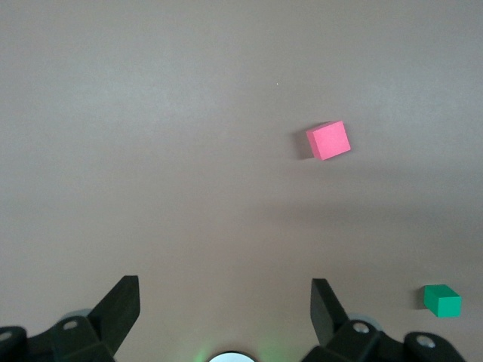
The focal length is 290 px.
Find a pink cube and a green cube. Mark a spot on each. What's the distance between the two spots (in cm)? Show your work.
Pink cube: at (327, 139), depth ≈ 55.7 cm
Green cube: at (441, 299), depth ≈ 63.3 cm
Gap across the image ≈ 43.5 cm
Depth gap = 63.3 − 55.7 = 7.6 cm
Total distance = √(gap across the image² + depth gap²) = √(43.5² + 7.6²) = 44.2 cm
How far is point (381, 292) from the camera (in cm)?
68.4
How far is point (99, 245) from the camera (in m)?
0.661
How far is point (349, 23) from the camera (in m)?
0.572
